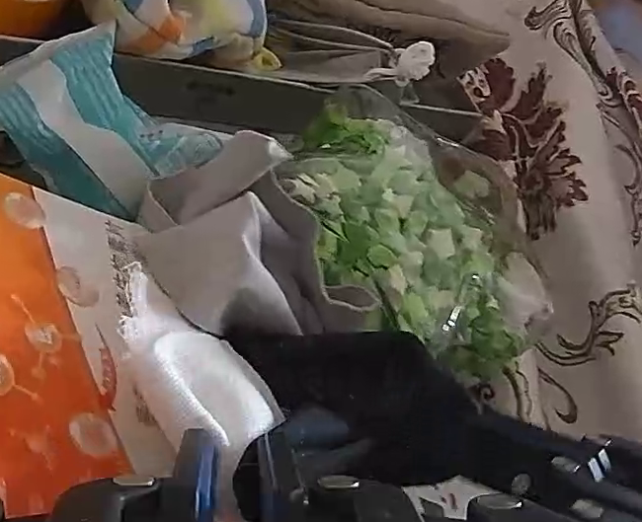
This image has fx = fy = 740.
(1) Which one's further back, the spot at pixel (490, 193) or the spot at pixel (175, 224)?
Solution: spot at pixel (490, 193)
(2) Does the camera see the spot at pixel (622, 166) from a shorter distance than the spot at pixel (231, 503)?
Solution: Nope
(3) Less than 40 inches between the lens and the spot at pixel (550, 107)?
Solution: Yep
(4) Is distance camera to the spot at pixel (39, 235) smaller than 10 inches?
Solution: Yep
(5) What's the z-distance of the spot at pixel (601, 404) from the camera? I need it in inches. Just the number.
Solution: 14.3
